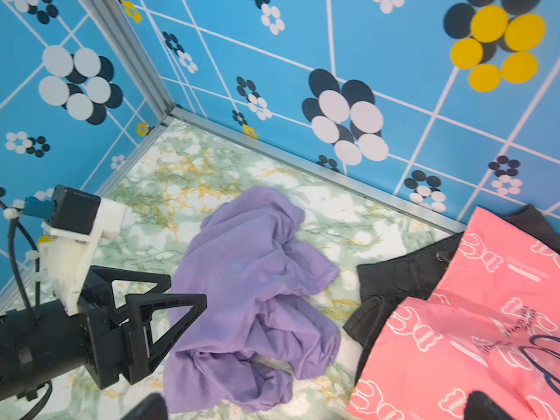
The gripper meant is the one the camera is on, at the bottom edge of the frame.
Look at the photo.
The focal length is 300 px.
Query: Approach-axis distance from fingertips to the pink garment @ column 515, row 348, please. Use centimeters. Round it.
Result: 20 centimetres.
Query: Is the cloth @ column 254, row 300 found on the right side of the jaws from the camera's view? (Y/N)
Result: N.
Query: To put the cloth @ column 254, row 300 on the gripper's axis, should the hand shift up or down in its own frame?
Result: Down.
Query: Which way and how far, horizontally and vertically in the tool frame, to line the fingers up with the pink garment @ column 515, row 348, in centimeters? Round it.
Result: Right 24 centimetres and down 18 centimetres.
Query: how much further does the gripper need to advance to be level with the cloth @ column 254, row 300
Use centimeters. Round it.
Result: 28 centimetres.
